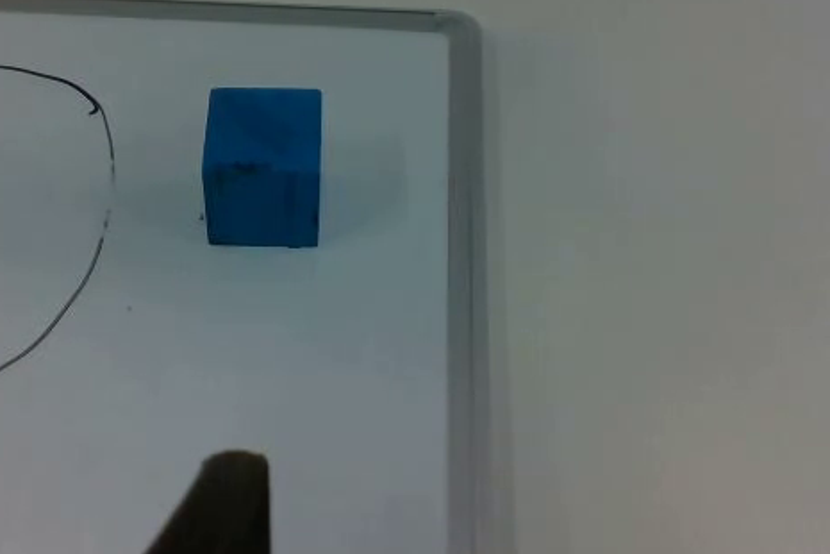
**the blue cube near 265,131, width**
roughly 4.8 cm

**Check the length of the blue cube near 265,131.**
roughly 6.8 cm

